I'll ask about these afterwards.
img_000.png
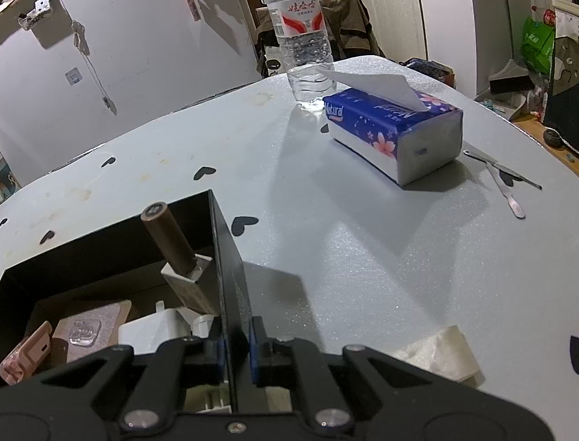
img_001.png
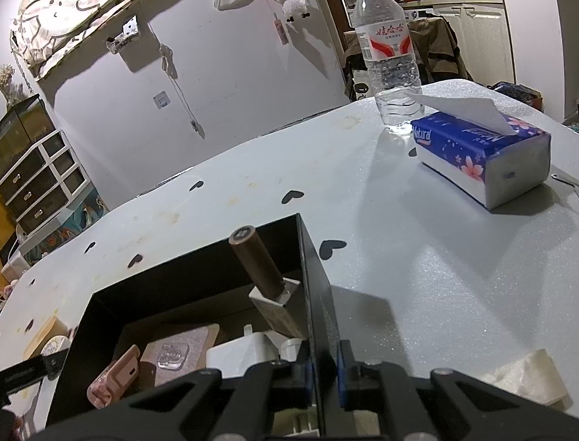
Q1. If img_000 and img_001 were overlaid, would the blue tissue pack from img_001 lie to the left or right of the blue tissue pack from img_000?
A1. right

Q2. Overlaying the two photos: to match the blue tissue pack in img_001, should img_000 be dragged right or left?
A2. right

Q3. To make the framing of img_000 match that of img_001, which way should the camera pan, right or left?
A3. left

